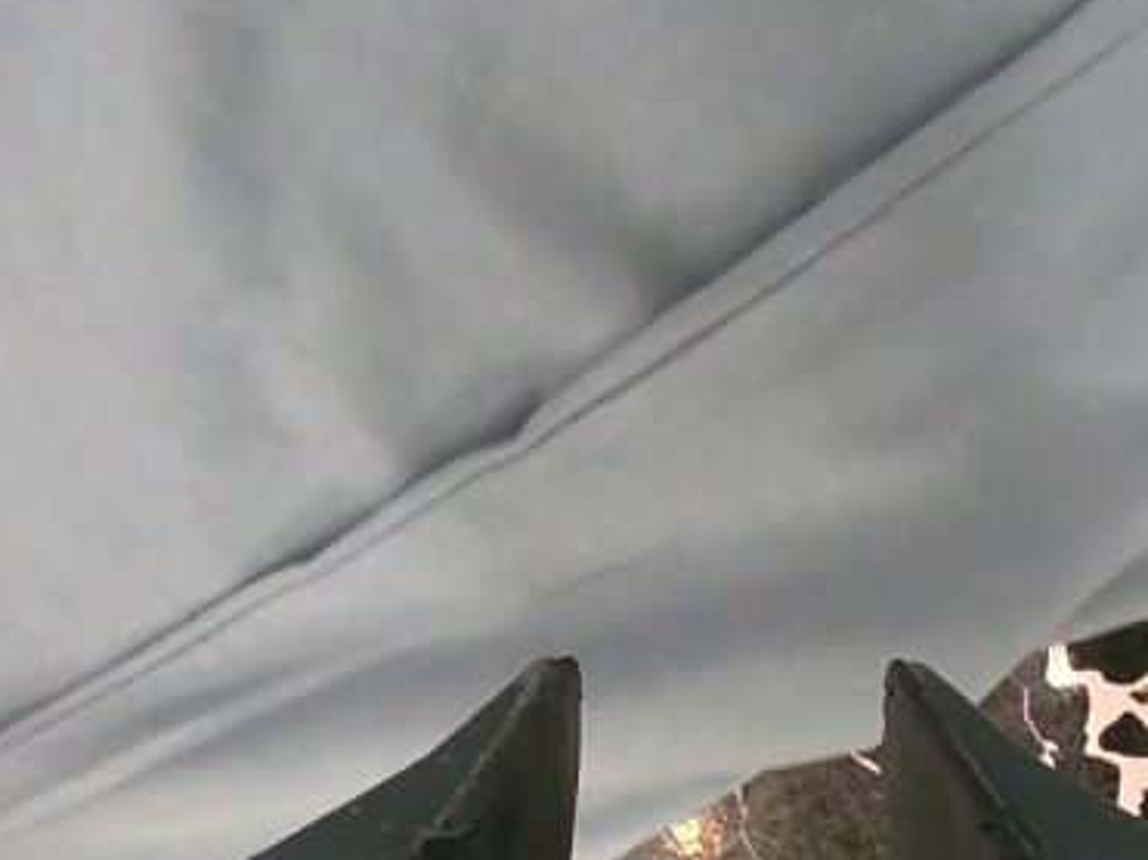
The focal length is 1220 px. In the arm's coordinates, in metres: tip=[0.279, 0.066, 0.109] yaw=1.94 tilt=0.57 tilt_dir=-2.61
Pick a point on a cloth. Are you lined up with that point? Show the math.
Cloth: at (366, 245)
Where the gripper would land: (780, 488)
Gap right in the picture ~ -0.078 m
Gap up in the picture ~ 0.047 m
Picture right, in the arm's axes = (cos(yaw), sin(yaw)) = (cos(1.94), sin(1.94)) = (-0.361, 0.933)
Picture up, in the arm's axes = (-sin(yaw), cos(yaw)) = (-0.933, -0.361)
Move = gap right * picture right + gap up * picture up = -0.078 * (-0.361, 0.933) + 0.047 * (-0.933, -0.361) = (-0.016, -0.090) m
New position = tip + move = (0.279, 0.066) + (-0.016, -0.090) = (0.263, -0.024) m
Length of the move = sqrt((-0.016)**2 + (-0.090)**2) = 0.091 m
Lined up (within 0.02 m)? 0.091 >= 0.02, so no
